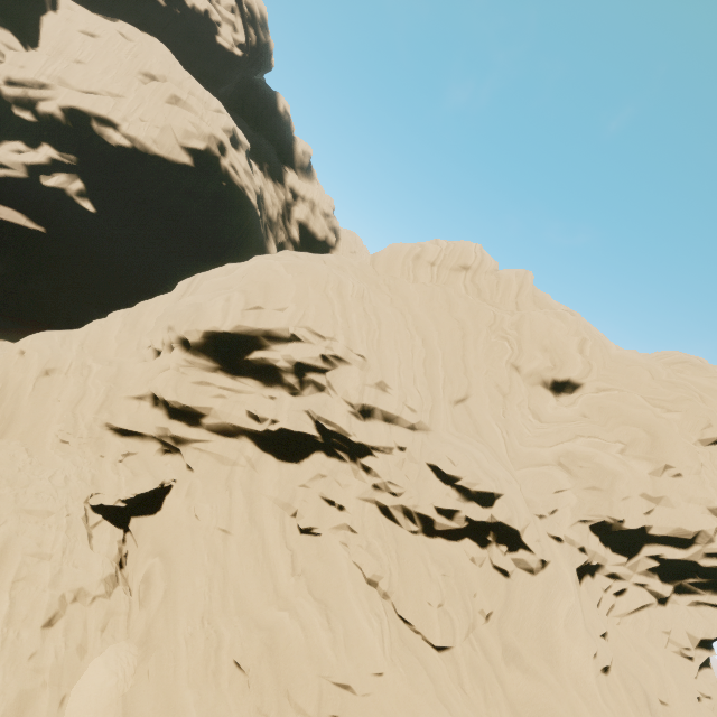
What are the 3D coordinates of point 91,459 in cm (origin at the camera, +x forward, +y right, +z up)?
(2003, -1493, -567)

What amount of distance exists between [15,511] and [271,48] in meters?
95.2

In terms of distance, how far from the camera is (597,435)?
67.7ft

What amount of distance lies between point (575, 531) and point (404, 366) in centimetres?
1226

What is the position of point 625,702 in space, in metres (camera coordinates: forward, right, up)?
(15.62, 11.64, -15.01)

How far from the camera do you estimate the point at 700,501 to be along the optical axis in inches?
709

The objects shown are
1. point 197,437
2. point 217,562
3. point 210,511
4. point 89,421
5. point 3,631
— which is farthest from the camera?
point 89,421

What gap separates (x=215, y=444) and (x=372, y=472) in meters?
9.15

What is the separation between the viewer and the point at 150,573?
628 inches

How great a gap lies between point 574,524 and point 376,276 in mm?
21005

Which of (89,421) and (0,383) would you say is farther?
(0,383)

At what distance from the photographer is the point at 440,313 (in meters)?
27.5

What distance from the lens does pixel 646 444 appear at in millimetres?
19422

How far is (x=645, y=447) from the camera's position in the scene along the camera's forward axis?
19.4 metres

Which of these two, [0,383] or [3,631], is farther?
[0,383]

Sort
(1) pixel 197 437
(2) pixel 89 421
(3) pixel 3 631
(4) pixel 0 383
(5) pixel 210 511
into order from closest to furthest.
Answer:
(3) pixel 3 631 → (5) pixel 210 511 → (1) pixel 197 437 → (2) pixel 89 421 → (4) pixel 0 383

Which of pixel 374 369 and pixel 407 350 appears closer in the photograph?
pixel 374 369

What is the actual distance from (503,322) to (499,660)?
20.5 meters

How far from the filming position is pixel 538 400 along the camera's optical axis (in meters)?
25.2

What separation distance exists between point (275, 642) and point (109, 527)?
33.0 feet

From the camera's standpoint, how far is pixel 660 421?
66.8 ft

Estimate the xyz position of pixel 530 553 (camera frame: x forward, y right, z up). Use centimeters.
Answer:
(1767, 848, -964)

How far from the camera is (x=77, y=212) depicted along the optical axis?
45.5 meters
